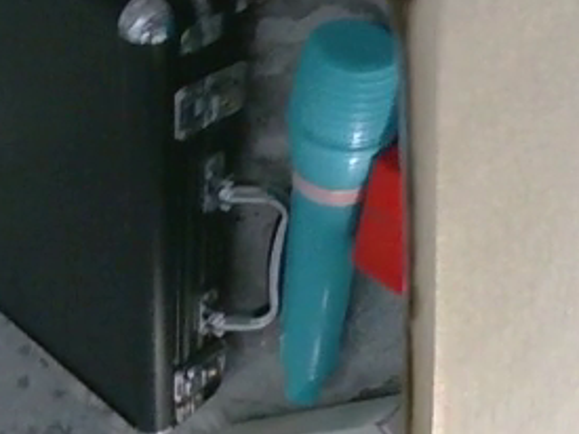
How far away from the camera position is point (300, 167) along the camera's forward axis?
0.339m

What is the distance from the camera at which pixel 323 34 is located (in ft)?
1.023

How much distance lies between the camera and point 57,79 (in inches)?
15.31

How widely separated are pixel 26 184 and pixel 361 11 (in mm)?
223

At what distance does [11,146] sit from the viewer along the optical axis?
454 millimetres

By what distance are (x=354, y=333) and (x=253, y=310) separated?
65mm

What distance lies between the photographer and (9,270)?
53.8 cm

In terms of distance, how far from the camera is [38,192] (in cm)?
45.8

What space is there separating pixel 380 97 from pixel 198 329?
21.9cm

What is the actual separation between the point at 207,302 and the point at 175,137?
0.123 meters

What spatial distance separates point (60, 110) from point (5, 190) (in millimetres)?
105

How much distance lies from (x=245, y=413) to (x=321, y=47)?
326 mm

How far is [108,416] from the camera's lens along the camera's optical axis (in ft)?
2.450

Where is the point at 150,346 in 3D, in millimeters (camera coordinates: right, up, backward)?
(-74, -71, -467)

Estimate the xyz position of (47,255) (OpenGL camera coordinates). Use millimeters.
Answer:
(-135, -22, -490)

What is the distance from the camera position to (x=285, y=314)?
422mm

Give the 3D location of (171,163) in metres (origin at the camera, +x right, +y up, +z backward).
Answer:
(-0.052, 0.025, -0.382)

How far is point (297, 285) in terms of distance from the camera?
1.299ft

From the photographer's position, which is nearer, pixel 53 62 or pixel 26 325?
pixel 53 62
